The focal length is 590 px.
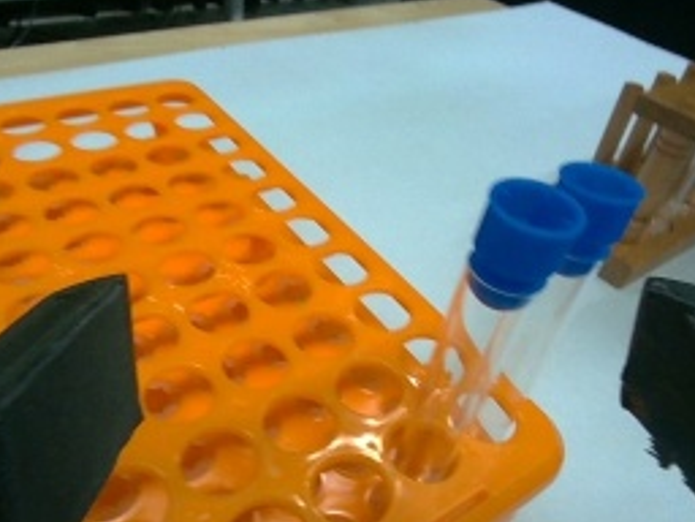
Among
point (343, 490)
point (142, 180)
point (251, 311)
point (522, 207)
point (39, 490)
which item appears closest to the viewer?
point (39, 490)

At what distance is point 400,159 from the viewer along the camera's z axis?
0.358 meters

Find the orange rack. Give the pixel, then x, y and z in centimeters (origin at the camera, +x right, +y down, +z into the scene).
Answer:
(158, 232), at (-6.5, -1.0, 20.2)

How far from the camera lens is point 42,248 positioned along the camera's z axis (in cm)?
18.5

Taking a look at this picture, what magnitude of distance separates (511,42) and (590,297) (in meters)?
0.344

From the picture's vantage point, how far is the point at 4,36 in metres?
1.807

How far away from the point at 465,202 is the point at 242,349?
7.82 inches

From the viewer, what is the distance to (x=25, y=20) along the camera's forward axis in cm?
189.5

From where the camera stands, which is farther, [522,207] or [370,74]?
[370,74]

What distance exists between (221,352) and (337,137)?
23.2 centimetres

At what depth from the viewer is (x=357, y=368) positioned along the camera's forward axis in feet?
0.544

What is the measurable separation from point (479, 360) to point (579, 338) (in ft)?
0.506

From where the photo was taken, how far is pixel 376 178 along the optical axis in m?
0.338

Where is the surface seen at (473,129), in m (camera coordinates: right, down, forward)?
(0.084, -0.088, 0.403)

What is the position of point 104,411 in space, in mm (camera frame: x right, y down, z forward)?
(-35, 22, 82)

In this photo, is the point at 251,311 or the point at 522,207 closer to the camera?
the point at 522,207

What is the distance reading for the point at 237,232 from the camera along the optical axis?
0.205 meters

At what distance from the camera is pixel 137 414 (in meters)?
0.094
